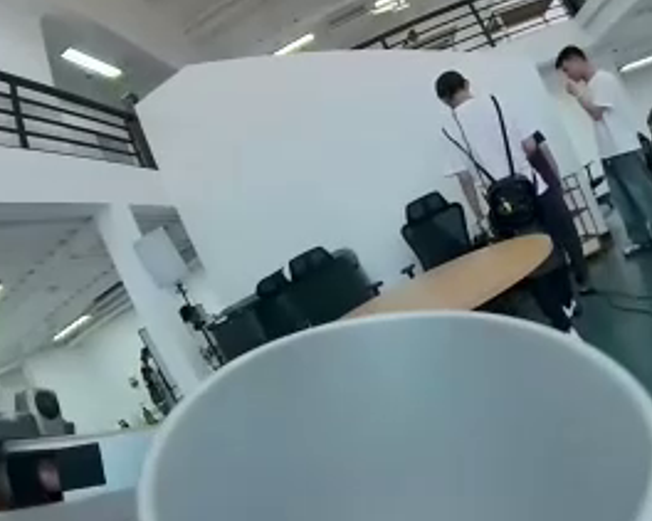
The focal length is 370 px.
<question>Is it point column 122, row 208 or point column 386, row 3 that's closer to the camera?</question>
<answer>point column 122, row 208</answer>
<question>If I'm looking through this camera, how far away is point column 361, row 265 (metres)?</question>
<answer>3.3</answer>
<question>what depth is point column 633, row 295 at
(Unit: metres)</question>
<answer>1.7</answer>
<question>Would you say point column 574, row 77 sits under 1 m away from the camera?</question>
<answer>nope</answer>
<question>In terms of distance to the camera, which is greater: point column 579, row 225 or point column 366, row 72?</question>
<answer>point column 366, row 72</answer>
